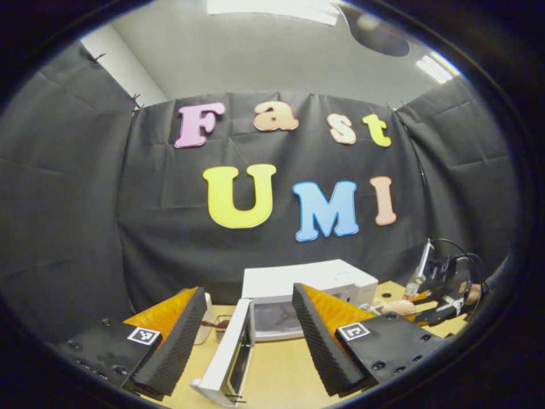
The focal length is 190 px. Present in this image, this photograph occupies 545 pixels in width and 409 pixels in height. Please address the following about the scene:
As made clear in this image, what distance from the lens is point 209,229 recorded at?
0.775m

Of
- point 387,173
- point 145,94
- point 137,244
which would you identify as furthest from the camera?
point 145,94

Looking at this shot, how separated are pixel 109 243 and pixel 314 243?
101.2cm

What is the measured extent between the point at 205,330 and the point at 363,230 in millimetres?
929

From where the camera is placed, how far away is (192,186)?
80.2cm

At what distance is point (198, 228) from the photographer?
2.508 feet

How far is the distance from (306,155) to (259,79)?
1.973m

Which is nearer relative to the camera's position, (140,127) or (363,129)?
(140,127)

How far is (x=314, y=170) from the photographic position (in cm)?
92.4

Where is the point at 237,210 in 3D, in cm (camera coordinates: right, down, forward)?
(-16.0, 3.1, 82.0)

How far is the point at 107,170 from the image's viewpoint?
1.987 ft

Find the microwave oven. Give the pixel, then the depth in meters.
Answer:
(277,282), 0.542 meters

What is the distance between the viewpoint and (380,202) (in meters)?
0.952

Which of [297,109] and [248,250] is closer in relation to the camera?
[248,250]

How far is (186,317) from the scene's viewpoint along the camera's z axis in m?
0.083

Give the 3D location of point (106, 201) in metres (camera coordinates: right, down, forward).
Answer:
(-0.789, -0.019, 0.600)

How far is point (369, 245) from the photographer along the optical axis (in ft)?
2.992

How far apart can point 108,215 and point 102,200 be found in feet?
0.283
